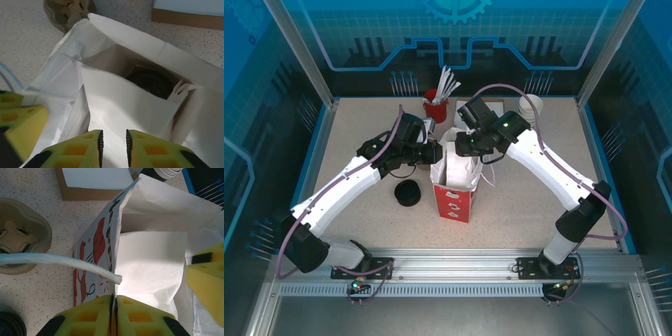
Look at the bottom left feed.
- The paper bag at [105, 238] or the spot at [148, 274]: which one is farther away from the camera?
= spot at [148, 274]
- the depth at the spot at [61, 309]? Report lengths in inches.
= 11.3
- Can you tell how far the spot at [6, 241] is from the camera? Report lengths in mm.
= 231
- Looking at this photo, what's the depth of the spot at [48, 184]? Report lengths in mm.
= 324
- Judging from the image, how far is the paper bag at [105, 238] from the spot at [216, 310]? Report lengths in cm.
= 8.6
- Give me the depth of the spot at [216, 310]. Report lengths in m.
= 0.082
